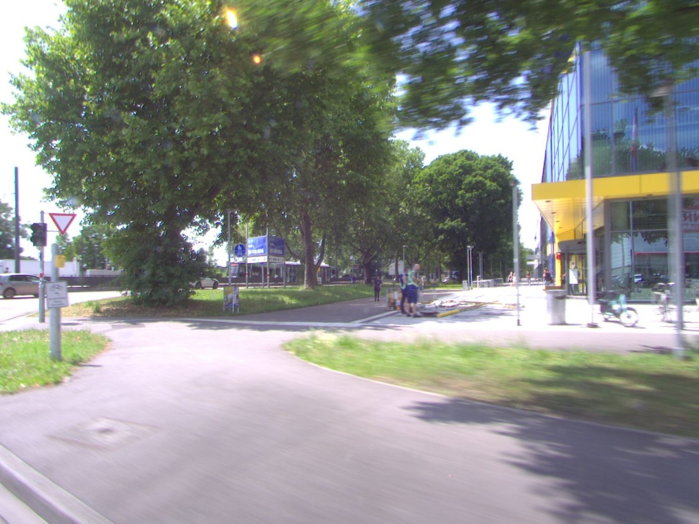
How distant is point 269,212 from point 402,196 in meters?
33.0

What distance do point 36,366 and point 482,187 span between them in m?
52.8

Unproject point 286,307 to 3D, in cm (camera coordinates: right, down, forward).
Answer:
(-337, 235, 2408)

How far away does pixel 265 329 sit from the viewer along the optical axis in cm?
1332

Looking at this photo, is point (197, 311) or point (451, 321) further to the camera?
point (197, 311)

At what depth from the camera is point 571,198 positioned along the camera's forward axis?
19154 millimetres

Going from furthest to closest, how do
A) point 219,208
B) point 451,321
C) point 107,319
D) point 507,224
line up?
1. point 507,224
2. point 219,208
3. point 107,319
4. point 451,321

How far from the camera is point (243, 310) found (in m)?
21.5

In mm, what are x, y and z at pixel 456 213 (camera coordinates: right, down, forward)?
(13211, -5713, 55586)

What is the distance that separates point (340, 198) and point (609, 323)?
24.3 meters

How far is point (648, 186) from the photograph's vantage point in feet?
59.5

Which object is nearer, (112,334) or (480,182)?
(112,334)

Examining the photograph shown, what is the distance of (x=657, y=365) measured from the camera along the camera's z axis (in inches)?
282

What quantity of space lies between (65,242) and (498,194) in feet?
206

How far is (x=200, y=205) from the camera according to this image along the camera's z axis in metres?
21.3

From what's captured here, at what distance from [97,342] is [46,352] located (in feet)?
4.02

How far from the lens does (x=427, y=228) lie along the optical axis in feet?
191

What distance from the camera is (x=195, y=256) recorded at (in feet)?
67.2

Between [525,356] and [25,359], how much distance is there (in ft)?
28.6

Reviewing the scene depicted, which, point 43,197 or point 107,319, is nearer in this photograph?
point 107,319

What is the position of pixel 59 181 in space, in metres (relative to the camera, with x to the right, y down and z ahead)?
(-11.63, -3.09, 18.16)

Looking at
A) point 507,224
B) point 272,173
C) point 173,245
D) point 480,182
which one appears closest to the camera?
point 173,245

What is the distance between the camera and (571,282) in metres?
22.6
